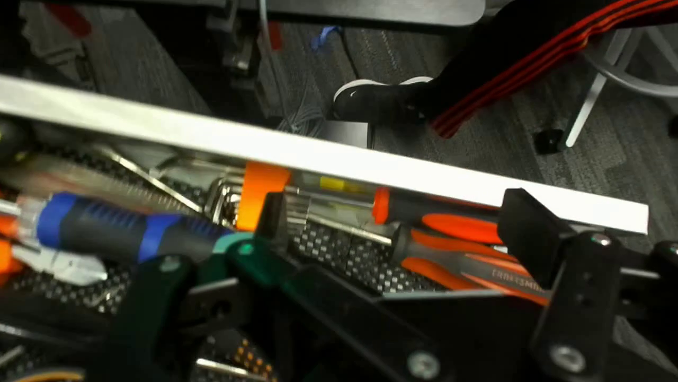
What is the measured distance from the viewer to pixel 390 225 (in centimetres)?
29.5

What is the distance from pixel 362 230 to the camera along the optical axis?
0.968 ft

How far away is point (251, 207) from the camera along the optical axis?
0.28 meters

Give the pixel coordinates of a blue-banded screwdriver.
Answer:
[124, 227]

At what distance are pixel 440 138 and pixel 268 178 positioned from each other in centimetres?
93.2

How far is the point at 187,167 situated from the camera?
0.993 feet

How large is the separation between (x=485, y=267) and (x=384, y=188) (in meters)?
0.09

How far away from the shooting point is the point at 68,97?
0.924 feet

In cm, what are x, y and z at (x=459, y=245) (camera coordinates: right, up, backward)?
(8.5, -3.8, -28.0)

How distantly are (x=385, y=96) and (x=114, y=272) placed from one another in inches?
35.58

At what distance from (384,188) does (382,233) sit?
0.04 m

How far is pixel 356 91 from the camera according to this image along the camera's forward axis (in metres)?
1.09

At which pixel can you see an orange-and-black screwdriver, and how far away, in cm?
(439, 212), 28.6 cm

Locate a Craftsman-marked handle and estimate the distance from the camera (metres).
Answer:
(471, 265), 0.273 metres

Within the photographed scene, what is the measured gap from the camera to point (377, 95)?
3.533ft

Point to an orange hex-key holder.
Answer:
[260,193]

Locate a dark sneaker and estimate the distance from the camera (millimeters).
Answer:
(378, 101), 1075 millimeters

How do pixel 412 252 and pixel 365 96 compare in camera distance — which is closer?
pixel 412 252

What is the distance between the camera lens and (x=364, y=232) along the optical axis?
295 millimetres

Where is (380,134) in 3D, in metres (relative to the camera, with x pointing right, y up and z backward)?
(0.115, 0.171, -1.140)

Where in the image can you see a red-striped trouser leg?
(502, 85)

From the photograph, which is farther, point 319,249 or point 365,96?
point 365,96
